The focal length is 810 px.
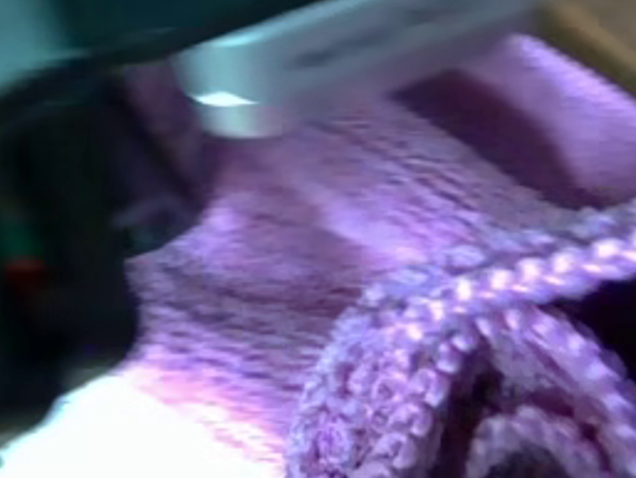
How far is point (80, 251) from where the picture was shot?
0.309 ft

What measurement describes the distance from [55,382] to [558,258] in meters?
0.053

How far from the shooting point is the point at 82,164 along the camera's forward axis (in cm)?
10.1

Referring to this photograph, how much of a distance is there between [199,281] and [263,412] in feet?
0.101

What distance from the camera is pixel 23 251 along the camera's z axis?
87 millimetres

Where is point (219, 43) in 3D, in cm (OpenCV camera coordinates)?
(-0.9, -1.8, 7.3)

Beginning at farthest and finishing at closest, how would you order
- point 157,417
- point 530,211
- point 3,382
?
point 157,417
point 530,211
point 3,382

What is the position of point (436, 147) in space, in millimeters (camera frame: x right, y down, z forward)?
(24, -18, 159)

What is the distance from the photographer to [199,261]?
16.8 cm

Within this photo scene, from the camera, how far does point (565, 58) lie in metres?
0.168

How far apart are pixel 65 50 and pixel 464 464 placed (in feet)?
0.203

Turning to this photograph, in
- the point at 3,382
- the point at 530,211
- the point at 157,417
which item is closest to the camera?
the point at 3,382

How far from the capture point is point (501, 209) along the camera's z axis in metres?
0.157

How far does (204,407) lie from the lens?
0.586ft

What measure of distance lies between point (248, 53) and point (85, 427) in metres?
0.140

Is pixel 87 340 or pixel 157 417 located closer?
pixel 87 340

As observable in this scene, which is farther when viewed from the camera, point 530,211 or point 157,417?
point 157,417

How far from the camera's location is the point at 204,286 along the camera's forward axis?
169mm

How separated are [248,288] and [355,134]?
38 mm

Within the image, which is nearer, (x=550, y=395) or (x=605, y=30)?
(x=550, y=395)

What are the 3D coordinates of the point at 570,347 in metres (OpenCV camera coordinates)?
(0.026, 0.011, 0.080)

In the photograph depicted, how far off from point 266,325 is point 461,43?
0.301ft

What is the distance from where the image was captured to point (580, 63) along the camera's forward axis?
0.168 m
